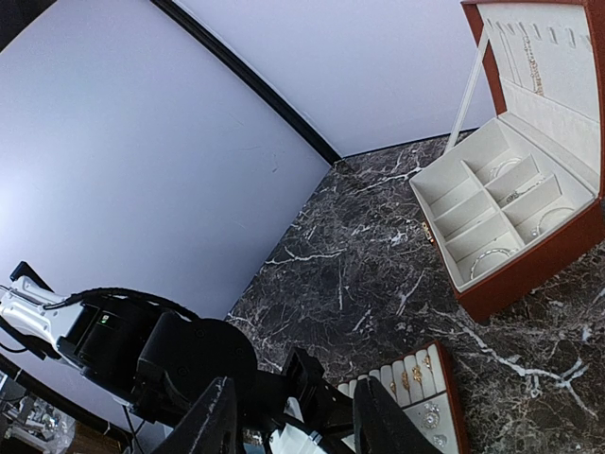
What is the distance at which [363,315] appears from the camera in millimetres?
442

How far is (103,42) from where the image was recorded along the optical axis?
649mm

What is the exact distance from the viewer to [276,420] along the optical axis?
0.751ft

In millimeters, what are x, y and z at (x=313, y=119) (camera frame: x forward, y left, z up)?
(860, -54, 298)

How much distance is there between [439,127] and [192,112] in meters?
0.59

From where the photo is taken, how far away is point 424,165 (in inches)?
22.03

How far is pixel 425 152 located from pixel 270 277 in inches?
16.95

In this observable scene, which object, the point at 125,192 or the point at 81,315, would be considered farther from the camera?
the point at 125,192

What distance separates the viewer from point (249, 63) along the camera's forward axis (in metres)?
0.80

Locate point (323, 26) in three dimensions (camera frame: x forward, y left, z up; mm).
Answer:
(549, -59, 392)

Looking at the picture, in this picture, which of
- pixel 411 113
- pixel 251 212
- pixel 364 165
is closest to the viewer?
pixel 411 113

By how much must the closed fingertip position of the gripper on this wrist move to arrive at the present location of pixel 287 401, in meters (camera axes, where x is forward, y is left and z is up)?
(0.145, 0.005, -0.089)

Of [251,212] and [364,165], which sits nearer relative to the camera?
[364,165]

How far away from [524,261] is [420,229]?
22.2cm

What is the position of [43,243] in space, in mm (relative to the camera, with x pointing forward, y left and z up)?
(609, 590, -37)

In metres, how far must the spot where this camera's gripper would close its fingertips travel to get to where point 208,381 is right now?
0.10

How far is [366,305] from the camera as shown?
45.0 cm

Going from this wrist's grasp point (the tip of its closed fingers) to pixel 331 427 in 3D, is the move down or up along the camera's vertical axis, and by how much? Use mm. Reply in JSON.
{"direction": "down", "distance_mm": 126}

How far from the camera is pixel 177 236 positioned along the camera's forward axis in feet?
2.50

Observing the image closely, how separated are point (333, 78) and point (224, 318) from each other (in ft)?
2.14

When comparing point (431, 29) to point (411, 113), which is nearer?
point (431, 29)

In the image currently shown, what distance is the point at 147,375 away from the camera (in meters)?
0.18

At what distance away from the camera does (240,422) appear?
226mm

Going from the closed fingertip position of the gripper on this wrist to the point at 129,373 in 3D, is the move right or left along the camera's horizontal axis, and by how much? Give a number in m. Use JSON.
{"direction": "left", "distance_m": 0.128}

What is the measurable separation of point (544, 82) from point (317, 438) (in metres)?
0.39

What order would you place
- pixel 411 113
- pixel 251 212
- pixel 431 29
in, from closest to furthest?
pixel 431 29, pixel 411 113, pixel 251 212

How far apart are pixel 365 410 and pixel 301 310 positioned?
49.0 centimetres
